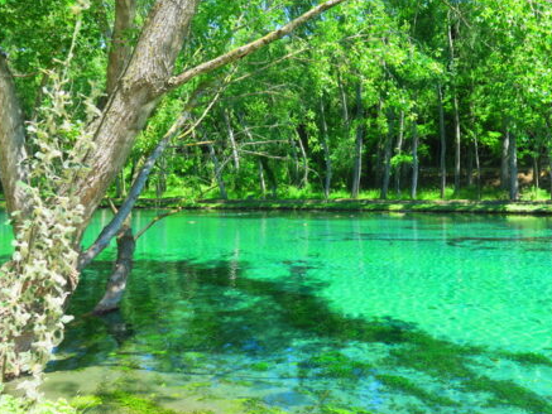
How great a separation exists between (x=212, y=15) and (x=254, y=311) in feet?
17.1

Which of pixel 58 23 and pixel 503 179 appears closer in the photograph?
pixel 58 23

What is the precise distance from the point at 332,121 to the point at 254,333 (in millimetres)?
35399

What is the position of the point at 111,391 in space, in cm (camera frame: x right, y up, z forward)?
(-169, -191, 564)

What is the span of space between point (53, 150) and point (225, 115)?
30.2 m

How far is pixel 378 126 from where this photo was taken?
35833 millimetres

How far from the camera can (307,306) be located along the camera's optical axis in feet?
31.8

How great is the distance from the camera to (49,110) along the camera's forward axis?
2489mm

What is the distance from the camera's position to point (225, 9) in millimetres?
9018

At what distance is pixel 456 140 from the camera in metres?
32.8

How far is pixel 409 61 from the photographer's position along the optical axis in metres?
7.02

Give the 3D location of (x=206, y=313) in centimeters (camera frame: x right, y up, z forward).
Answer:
(-118, -184, 924)

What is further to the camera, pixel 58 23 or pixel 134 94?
pixel 58 23

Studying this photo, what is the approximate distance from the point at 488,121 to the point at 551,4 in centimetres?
3316

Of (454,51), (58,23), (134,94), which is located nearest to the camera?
(134,94)

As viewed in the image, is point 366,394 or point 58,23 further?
point 58,23

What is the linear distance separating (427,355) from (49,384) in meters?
4.51

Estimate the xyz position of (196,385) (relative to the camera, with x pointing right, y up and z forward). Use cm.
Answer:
(-85, -194, 586)

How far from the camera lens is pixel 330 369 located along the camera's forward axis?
6.38m

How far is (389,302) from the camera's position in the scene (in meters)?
9.94

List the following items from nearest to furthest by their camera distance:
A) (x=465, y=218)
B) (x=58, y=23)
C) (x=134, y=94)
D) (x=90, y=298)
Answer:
(x=134, y=94) < (x=58, y=23) < (x=90, y=298) < (x=465, y=218)

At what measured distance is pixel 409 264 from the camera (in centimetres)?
1420

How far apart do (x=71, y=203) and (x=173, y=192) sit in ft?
124
